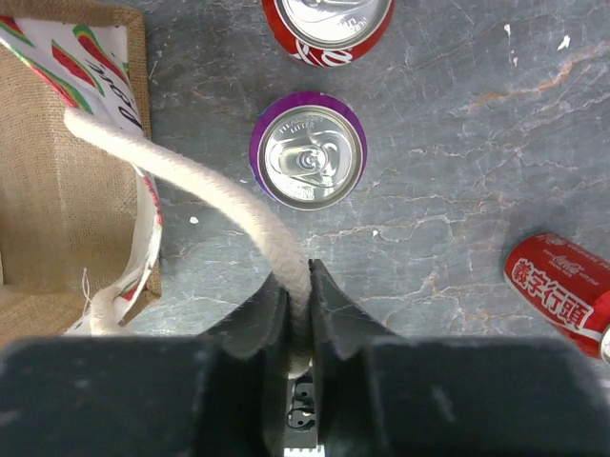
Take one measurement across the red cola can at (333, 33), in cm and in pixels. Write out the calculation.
Real size ≈ 5.4 cm
Edges: (273, 33), (383, 33)
Size in pixels = 383 − 273 = 110 px
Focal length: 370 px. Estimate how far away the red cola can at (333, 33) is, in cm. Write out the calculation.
Depth = focal length × real size ÷ size in pixels = 370 × 5.4 ÷ 110 = 18.2 cm
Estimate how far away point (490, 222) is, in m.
0.333
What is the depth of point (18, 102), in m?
0.275
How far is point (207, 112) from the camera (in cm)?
28.7
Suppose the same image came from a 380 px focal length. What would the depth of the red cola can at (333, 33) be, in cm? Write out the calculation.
Depth = focal length × real size ÷ size in pixels = 380 × 5.4 ÷ 110 = 18.7 cm
